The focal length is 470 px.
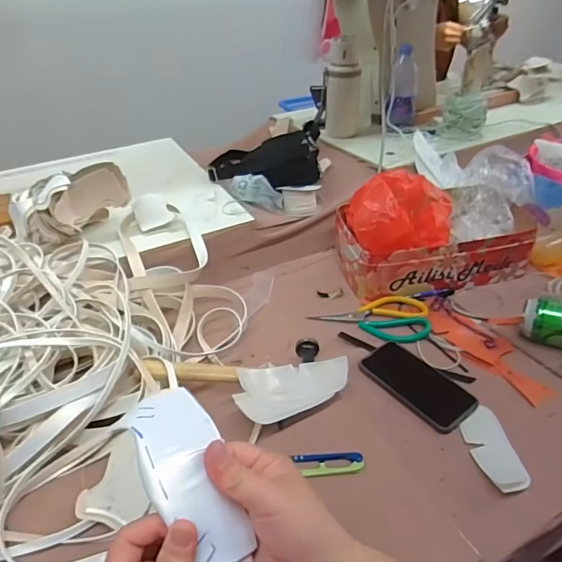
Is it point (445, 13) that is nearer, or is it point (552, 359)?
point (552, 359)

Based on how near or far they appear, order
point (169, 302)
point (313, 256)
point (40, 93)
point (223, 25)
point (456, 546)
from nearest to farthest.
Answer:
1. point (456, 546)
2. point (169, 302)
3. point (313, 256)
4. point (40, 93)
5. point (223, 25)

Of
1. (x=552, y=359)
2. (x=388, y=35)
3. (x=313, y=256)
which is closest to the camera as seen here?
(x=552, y=359)

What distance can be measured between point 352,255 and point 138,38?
1.750 metres

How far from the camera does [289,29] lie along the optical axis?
2.269 meters

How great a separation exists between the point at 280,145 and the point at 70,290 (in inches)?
20.90

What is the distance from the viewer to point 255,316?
78.8cm

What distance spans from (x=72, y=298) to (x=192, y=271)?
0.191 meters

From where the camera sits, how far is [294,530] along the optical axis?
11.56 inches

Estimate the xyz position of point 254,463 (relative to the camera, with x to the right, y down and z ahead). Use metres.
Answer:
(-0.018, 0.126, 0.326)

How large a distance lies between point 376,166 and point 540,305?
45.9 cm

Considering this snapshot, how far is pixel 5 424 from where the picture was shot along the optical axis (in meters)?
0.525

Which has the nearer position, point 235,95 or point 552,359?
point 552,359

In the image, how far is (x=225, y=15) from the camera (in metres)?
2.139

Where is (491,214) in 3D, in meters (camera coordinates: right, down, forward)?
(0.374, -0.119, 0.842)

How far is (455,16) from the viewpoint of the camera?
5.094ft

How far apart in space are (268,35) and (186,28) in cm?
39.1

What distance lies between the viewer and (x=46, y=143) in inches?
80.34

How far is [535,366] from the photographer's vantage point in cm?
66.3

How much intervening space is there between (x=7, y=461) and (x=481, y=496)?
0.517 metres

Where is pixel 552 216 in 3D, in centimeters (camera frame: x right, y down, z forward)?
(53.7, -12.8, 93.5)

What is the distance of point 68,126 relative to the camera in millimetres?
2048
